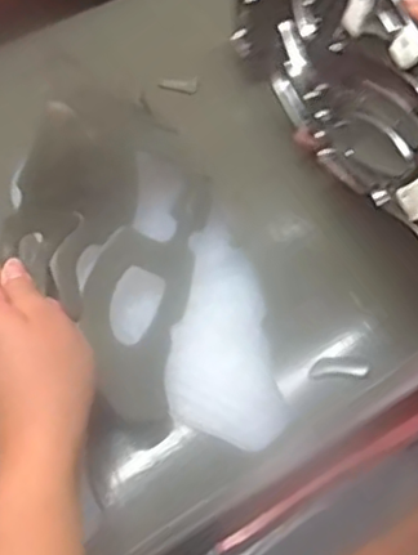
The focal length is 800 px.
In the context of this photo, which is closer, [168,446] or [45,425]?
[45,425]

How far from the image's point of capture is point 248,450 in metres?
0.450

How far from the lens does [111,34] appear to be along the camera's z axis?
552mm

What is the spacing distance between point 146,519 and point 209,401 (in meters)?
0.074

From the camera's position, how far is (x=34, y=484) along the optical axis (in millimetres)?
367

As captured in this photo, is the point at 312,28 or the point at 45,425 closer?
the point at 45,425

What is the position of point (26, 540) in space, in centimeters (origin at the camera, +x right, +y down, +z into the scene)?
(-7.9, 11.4, 35.1)

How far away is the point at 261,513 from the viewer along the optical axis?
456mm

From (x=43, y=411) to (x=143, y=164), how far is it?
167mm

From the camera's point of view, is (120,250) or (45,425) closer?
(45,425)

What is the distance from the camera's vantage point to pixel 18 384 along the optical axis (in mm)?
388

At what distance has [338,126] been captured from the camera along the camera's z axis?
46.6cm

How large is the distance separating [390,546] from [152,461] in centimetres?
14.3

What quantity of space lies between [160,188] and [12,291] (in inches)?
4.35

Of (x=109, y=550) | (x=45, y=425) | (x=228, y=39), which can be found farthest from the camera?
(x=228, y=39)

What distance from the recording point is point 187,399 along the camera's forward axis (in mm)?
462

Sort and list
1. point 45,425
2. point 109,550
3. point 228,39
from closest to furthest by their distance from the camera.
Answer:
point 45,425, point 109,550, point 228,39

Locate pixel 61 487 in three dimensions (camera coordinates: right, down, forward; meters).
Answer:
(-0.068, 0.097, 0.374)

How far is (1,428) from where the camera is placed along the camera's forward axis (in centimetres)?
38.5

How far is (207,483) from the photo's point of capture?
448mm

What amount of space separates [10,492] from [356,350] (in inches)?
8.12

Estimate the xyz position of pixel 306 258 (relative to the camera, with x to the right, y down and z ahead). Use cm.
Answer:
(5.8, -1.2, 47.9)

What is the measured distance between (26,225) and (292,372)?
0.173 metres
